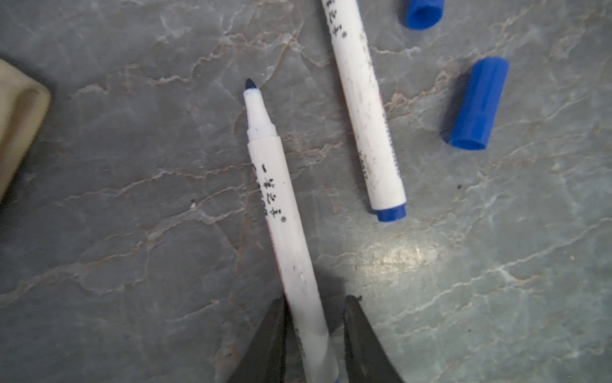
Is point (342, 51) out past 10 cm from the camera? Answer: No
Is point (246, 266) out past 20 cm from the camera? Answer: No
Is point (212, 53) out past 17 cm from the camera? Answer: No
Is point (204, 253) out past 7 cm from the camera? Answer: Yes
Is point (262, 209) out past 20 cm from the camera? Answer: No
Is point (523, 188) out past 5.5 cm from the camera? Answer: Yes
